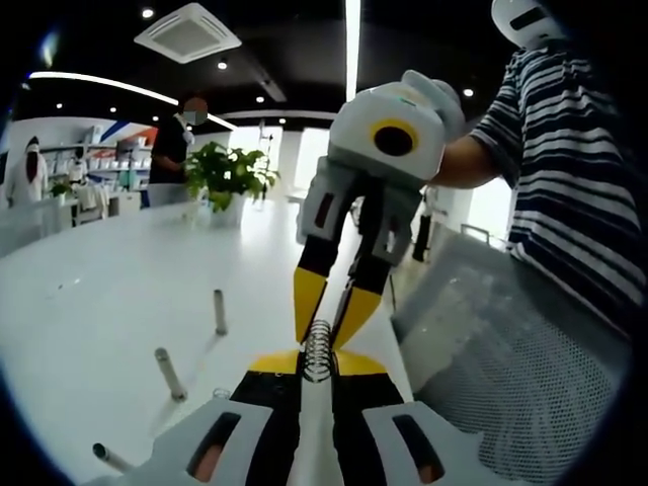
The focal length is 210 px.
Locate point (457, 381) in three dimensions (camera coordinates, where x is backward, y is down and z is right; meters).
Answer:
(-0.176, 0.150, 0.157)

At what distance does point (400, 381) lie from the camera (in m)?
0.196

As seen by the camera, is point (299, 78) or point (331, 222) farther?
point (299, 78)

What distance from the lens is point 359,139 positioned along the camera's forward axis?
4.48 inches

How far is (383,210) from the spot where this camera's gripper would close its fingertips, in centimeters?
10.1

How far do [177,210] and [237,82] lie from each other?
372.7 centimetres

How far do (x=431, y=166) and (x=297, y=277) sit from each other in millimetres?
111

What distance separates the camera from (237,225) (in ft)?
2.552

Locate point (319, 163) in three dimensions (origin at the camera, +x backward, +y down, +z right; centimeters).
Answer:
(-14.7, -6.4, -0.1)

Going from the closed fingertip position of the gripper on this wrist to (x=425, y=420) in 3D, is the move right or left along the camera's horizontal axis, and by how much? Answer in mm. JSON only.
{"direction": "right", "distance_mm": 29}

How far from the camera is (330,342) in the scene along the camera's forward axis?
0.130 metres

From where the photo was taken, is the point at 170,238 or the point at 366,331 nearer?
the point at 366,331

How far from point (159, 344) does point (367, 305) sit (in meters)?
0.235

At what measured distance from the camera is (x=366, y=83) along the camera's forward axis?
271.3 centimetres

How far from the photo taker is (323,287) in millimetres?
131

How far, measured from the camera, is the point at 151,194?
3.148 feet

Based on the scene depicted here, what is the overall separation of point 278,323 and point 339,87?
4.311 meters

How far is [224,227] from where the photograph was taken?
74.4 cm

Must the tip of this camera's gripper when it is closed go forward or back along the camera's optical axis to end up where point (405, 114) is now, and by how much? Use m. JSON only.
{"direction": "back", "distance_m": 0.025}

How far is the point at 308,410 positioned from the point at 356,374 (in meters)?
0.120

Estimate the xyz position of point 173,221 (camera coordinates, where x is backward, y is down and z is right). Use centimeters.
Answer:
(-74.5, -12.6, -62.0)

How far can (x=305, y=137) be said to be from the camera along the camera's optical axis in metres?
4.541

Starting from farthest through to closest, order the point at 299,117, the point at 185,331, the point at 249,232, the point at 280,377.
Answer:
the point at 299,117
the point at 249,232
the point at 185,331
the point at 280,377

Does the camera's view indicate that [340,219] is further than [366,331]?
No

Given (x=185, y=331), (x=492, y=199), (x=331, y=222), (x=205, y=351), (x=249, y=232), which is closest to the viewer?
(x=331, y=222)

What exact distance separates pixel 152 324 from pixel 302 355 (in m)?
0.235

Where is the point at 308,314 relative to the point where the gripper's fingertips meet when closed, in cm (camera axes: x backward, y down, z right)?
(-1.2, -2.0, -1.1)
